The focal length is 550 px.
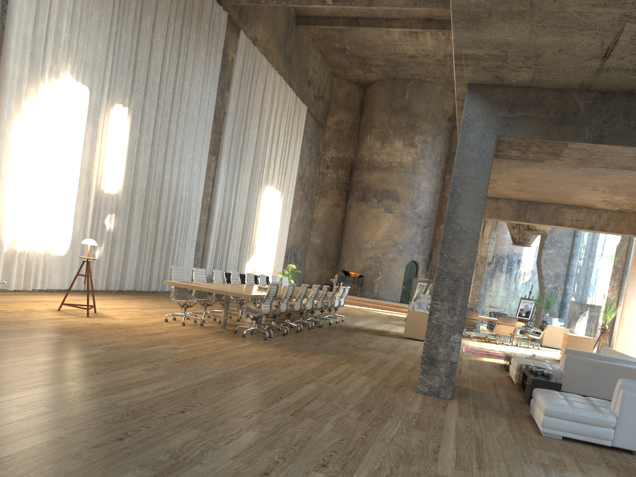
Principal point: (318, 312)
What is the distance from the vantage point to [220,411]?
4739mm

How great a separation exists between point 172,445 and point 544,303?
18.4 meters

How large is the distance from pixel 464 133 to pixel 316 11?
18.2 m

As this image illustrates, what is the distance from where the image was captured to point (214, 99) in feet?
55.3

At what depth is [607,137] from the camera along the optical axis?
6.25 metres

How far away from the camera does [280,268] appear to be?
25312 millimetres

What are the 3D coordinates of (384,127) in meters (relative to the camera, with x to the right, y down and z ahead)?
(3.42, -9.47, 27.98)

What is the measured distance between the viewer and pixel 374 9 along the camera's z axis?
2097cm

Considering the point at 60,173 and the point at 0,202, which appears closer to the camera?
the point at 0,202

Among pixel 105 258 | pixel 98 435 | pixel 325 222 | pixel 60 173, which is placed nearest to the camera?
pixel 98 435

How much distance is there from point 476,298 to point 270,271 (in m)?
8.98

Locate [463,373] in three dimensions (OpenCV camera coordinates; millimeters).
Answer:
(2455, 1033, 9200)

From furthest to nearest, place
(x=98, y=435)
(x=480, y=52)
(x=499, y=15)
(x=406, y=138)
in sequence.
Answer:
(x=406, y=138) → (x=480, y=52) → (x=499, y=15) → (x=98, y=435)

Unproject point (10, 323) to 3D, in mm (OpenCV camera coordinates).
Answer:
(-4168, 149, 7407)

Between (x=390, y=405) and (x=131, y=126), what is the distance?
412 inches

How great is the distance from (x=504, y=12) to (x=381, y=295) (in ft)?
77.0

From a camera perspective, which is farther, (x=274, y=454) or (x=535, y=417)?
(x=535, y=417)

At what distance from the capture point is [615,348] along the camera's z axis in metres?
13.3

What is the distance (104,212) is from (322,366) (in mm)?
7790

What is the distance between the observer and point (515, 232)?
22310 mm

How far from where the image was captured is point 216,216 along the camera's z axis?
1824 cm

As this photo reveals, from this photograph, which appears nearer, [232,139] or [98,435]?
[98,435]

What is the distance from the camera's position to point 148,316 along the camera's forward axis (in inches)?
406
